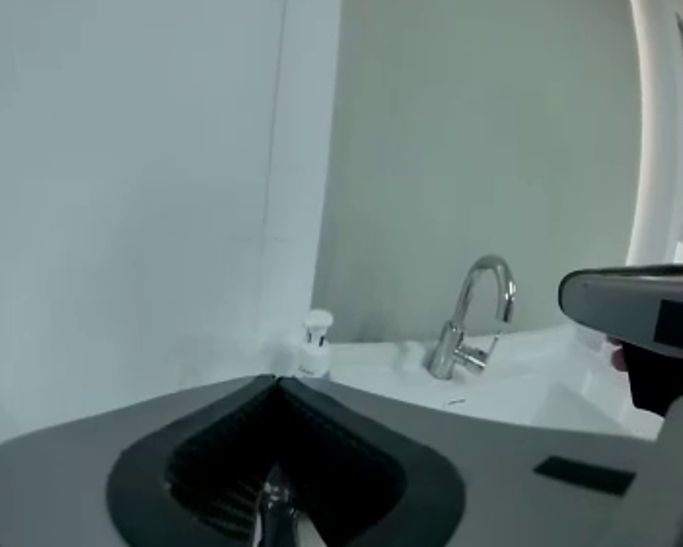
[INFO] pixel (191, 382) camera distance: 441 mm
[INFO] depth reading for pixel (479, 318): 792 mm
[INFO] depth to pixel (518, 154): 730 mm
[INFO] far object pixel (331, 335) vs pixel (318, 104): pixel (331, 335)
[INFO] which farther pixel (193, 182) vs pixel (185, 345): pixel (185, 345)
[INFO] Distance (pixel (185, 345), pixel (479, 318)): 717 mm
